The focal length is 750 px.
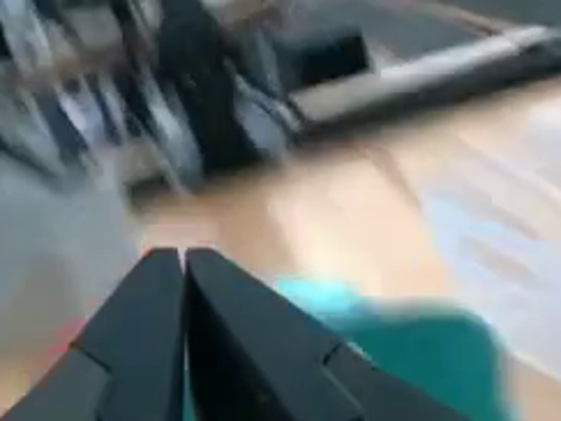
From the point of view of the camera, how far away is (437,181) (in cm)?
61.1

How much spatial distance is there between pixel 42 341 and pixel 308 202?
247mm

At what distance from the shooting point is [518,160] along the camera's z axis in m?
0.611

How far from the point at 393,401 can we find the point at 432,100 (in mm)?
708

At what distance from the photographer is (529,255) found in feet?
1.588

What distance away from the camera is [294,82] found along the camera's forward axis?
2408 mm

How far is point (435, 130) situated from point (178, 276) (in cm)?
64.8

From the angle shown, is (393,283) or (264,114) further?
(264,114)

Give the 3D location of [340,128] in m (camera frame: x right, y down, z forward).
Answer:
(0.055, -0.082, 0.748)

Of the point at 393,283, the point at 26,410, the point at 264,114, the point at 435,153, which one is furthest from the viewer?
the point at 264,114

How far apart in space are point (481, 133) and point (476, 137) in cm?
1.1

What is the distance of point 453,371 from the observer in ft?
1.043

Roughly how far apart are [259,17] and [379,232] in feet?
4.709

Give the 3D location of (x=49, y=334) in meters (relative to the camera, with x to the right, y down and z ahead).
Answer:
(-0.163, 0.088, 0.509)

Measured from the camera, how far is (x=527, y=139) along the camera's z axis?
25.25 inches

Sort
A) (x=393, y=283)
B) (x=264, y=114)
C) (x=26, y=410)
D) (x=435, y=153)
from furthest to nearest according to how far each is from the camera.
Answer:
(x=264, y=114)
(x=435, y=153)
(x=393, y=283)
(x=26, y=410)

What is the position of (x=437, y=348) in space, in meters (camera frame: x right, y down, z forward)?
(0.061, 0.055, 0.322)

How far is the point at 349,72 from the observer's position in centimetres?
247.7

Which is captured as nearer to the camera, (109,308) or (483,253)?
(109,308)

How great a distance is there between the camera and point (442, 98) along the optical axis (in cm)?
75.0

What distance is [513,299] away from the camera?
444mm

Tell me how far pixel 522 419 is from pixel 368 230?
0.727 feet
